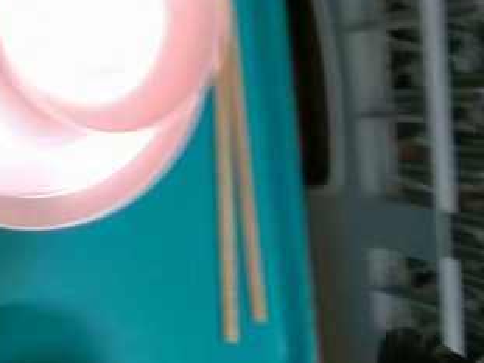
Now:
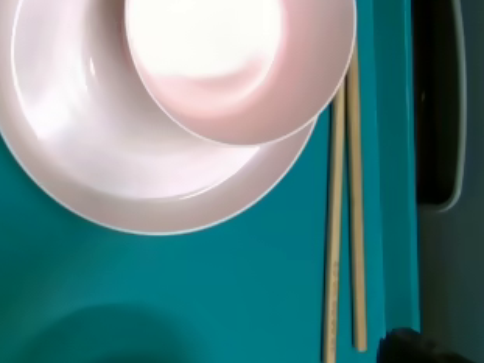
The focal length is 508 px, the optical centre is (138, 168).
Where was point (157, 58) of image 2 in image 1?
[36, 51]
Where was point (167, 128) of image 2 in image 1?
[48, 122]
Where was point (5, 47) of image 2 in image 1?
out of view
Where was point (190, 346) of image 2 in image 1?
[92, 339]
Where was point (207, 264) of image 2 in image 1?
[103, 255]
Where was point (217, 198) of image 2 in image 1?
[106, 190]
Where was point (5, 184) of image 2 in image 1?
out of view
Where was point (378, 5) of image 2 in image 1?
out of view
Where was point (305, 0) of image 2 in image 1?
out of view
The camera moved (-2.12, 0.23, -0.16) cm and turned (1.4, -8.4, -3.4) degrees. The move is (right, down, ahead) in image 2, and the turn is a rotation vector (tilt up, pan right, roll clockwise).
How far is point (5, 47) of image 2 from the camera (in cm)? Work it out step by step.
In image 1: out of view, so can't triangulate
Estimated depth ≈ 24.8 cm
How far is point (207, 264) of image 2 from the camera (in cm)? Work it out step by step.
In image 1: (103, 255)
Lens distortion: small
With the camera's turn undone = (103, 255) rotated by (-1.4, 8.4, 3.4) degrees = (172, 268)
Disparity in x = 172 - 207 = -35 px
Pixels from centre = 172 - 138 = 34 px
Depth = (focal length * move right - pixels from centre * move ahead) / disparity = (508 * (-2.12) - 34 * (-0.16)) / (-35) = (-1076.96 - (-5.44)) / (-35) = -1071.52 / (-35) = 30.6 cm
